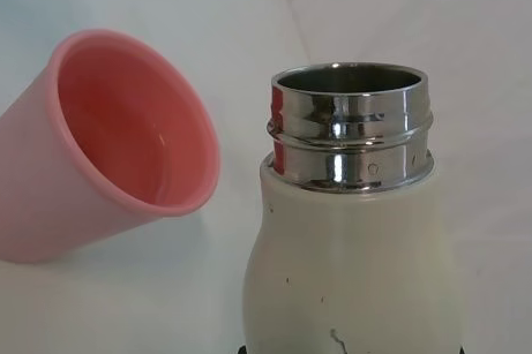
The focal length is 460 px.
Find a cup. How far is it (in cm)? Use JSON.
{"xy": [104, 151], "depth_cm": 19.5}
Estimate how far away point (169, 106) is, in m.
0.182
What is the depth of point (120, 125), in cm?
18.7
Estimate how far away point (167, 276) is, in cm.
24.3
